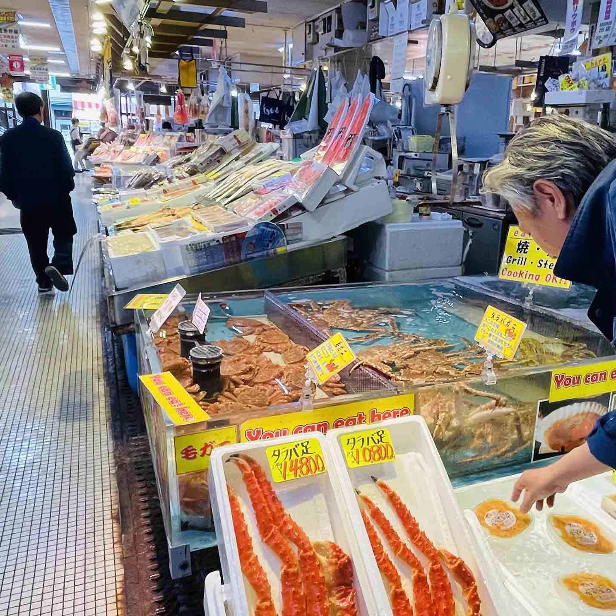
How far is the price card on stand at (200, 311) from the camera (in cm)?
244.3
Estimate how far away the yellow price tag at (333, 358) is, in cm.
174.6
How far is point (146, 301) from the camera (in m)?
2.854
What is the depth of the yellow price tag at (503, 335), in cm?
196.4
